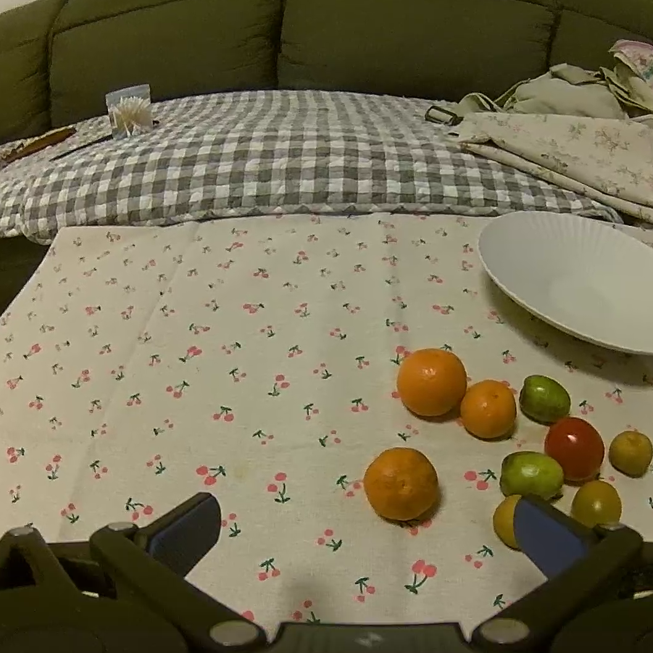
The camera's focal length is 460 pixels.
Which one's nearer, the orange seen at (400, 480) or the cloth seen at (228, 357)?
The orange
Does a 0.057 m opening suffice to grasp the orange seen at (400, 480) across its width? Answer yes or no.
Yes
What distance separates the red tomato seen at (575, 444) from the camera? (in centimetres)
23.5 cm
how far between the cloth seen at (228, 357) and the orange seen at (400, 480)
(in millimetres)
165 mm
